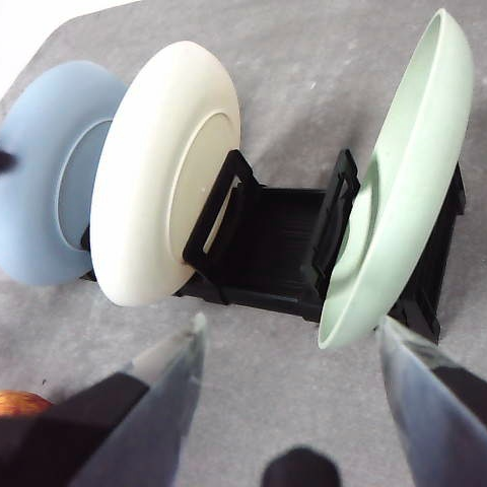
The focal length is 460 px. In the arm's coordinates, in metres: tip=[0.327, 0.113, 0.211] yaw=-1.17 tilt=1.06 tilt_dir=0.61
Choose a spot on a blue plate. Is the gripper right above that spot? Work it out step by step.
Blue plate: pixel (55, 127)
Spot straight below the gripper: (405, 467)
Error right in the picture: about -0.195 m
Error up in the picture: about 0.209 m
Picture right, in the arm's axes = (cos(yaw), sin(yaw)) = (cos(-1.17), sin(-1.17)) = (0.390, -0.921)
Picture up, in the arm's axes = (-sin(yaw), cos(yaw)) = (0.921, 0.390)
Move = error right * picture right + error up * picture up = -0.195 * (0.390, -0.921) + 0.209 * (0.921, 0.390) = (0.116, 0.261) m
Target = tip + move = (0.327, 0.113) + (0.116, 0.261) = (0.443, 0.374) m
Length of the move = sqrt(0.116^2 + 0.261^2) = 0.286 m
Lined up (within 0.02 m)? 0.286 >= 0.02, so no
